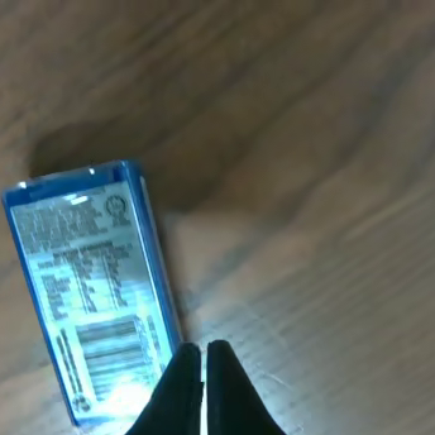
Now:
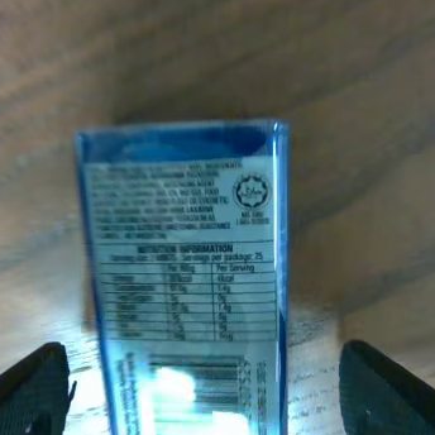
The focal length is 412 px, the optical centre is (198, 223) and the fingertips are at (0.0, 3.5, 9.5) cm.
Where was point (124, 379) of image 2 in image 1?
[63, 349]
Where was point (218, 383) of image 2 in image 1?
[125, 337]
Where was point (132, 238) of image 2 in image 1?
[48, 249]
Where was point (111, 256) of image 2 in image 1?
[37, 264]
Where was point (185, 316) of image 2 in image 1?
[93, 295]
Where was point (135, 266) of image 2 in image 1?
[54, 267]
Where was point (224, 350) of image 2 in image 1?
[123, 313]
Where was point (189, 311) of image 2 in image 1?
[94, 291]
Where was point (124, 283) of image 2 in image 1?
[49, 281]
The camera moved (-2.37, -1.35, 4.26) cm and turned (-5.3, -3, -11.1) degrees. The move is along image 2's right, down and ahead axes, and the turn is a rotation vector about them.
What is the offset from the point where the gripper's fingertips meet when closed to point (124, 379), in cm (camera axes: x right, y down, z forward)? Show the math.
Same point in image 1: (63, 349)
Lens distortion: small
Corrected for the turn = (63, 349) rotated by (5.3, 3, 11.1) degrees = (72, 282)
Disparity in y = 282 - 379 = -97 px
Pixels from centre = 282 - 223 = 59 px
Depth = (focal length * move down - pixels from centre * move ahead) / disparity = (412 * (-1.35) - 59 * 4.26) / (-97) = (-556.2 - 251.34) / (-97) = -807.54 / (-97) = 8.3 cm
Right of the camera = (x - centre x) * depth / focal length = (124 - 198) * 8.3 / 412 = -1.5 cm
Down from the camera = (y - centre y) * depth / focal length = (379 - 223) * 8.3 / 412 = 3.1 cm
Offset = (right, down, depth) - fingertips = (-1.5, 3.1, 8.3) - (0.0, 3.5, 9.5) = (-1.5, -0.4, -1.2) cm
Between the fingers? yes
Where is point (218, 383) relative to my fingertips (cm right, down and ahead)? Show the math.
Same point in image 1: (125, 337)
Lens distortion: small
Corrected for the turn = (125, 337) rotated by (5.3, 3, 11.1) degrees = (132, 283)
Disparity in y = 283 - 383 = -100 px
Pixels from centre = 283 - 223 = 60 px
Depth = (focal length * move down - pixels from centre * move ahead) / disparity = (412 * (-1.35) - 60 * 4.26) / (-100) = (-556.2 - 255.6) / (-100) = -811.8 / (-100) = 8.1 cm
Right of the camera = (x - centre x) * depth / focal length = (218 - 198) * 8.1 / 412 = 0.4 cm
Down from the camera = (y - centre y) * depth / focal length = (383 - 223) * 8.1 / 412 = 3.1 cm
Offset = (right, down, depth) - fingertips = (0.4, 3.1, 8.1) - (0.0, 3.5, 9.5) = (0.4, -0.4, -1.4) cm
Between the fingers? yes
